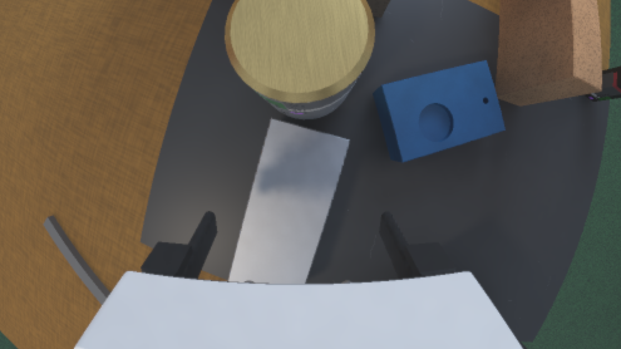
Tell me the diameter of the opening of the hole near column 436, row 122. 3 cm
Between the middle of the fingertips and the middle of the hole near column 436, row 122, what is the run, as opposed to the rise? 11 cm
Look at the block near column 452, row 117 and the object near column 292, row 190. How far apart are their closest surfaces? 3 cm
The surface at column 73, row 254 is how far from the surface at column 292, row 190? 26 cm
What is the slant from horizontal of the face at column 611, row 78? 90°
